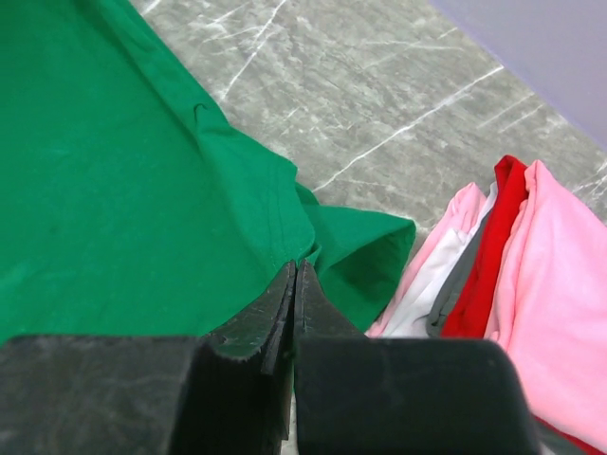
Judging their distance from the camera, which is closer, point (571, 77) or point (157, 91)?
point (157, 91)

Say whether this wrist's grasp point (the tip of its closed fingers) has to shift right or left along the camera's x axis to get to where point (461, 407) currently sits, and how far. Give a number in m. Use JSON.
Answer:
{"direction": "right", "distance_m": 0.018}

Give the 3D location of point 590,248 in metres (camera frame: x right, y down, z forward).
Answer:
(0.233, 0.020, 0.307)

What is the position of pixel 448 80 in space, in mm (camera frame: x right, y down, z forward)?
(149, -158, 403)

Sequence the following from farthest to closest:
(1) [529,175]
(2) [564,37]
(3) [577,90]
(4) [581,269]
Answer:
(3) [577,90]
(2) [564,37]
(1) [529,175]
(4) [581,269]

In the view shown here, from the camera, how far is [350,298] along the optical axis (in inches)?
11.89

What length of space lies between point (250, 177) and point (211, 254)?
8.9 centimetres

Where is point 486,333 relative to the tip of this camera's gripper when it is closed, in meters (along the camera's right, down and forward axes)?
(0.124, 0.055, 0.103)

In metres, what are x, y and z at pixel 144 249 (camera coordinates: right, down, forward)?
(-0.139, 0.020, 0.310)

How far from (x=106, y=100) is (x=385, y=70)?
0.27 meters

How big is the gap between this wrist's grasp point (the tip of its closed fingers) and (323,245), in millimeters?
79

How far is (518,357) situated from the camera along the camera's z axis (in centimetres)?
22.3

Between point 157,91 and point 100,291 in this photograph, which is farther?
point 157,91

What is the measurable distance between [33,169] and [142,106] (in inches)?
4.07

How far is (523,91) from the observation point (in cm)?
41.7

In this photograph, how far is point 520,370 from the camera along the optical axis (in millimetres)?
222

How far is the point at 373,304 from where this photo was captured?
1.010 feet

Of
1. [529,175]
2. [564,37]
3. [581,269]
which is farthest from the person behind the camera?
[564,37]

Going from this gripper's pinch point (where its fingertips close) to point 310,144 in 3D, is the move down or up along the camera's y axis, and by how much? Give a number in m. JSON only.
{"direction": "up", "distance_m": 0.096}

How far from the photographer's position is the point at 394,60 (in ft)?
1.30

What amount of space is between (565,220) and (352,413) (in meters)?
0.34

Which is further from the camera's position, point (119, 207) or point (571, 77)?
point (571, 77)

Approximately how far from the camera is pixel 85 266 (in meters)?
0.30

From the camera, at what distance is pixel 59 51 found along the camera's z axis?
331 mm

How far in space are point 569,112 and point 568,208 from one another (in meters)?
0.17

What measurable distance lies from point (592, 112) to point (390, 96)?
224mm

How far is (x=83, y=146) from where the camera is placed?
31.8 cm
